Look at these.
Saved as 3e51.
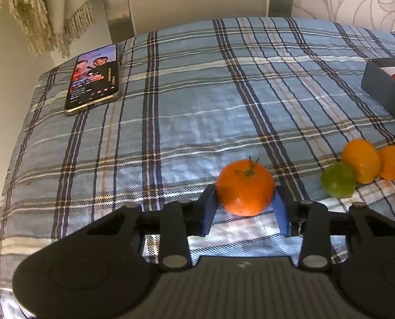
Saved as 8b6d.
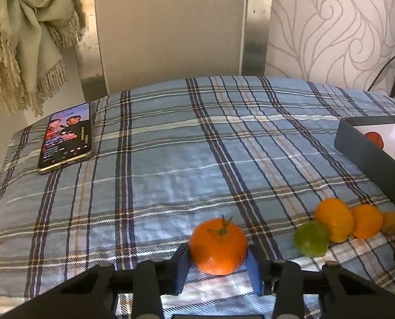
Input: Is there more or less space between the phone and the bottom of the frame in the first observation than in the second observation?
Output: more
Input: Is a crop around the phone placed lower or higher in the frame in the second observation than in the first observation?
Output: lower
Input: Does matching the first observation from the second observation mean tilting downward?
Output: yes
